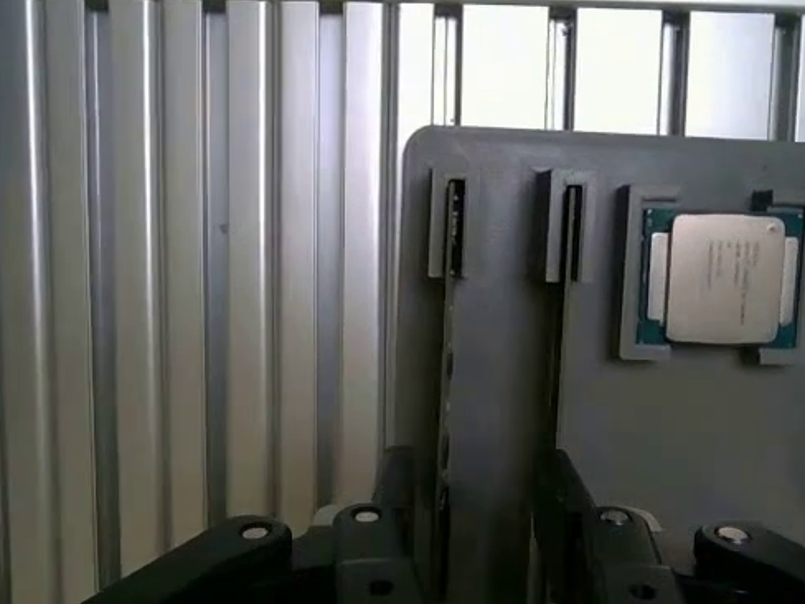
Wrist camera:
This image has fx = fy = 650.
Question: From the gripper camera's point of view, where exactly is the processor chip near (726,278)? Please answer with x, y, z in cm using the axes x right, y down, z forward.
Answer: (9.8, -0.1, 20.9)

